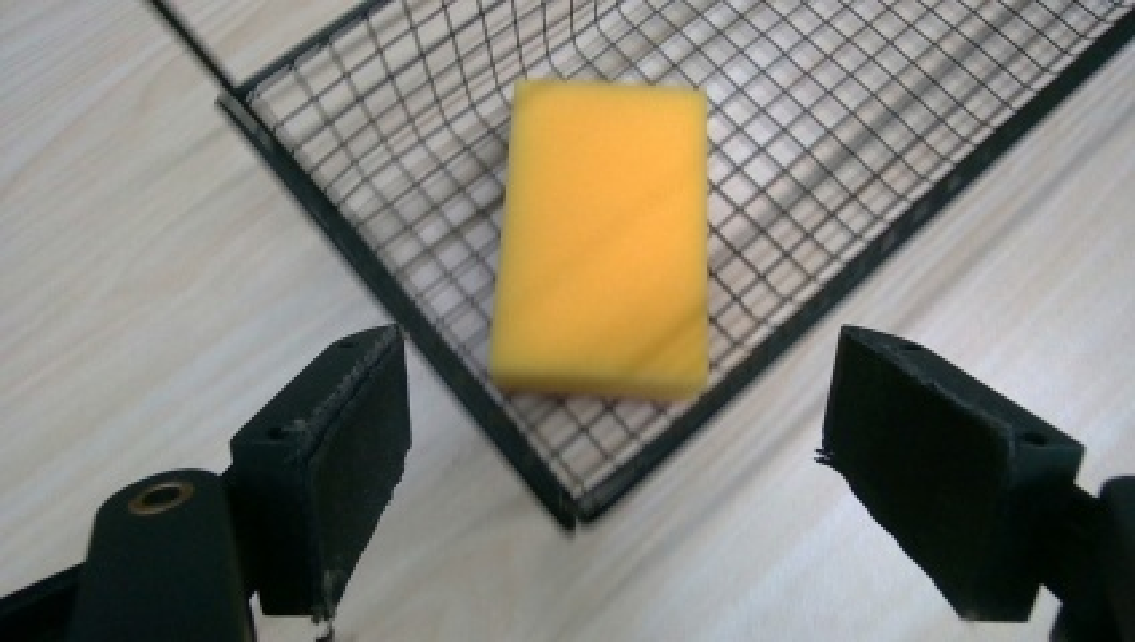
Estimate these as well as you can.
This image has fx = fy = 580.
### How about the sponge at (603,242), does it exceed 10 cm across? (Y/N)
N

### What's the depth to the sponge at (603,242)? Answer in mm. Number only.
189

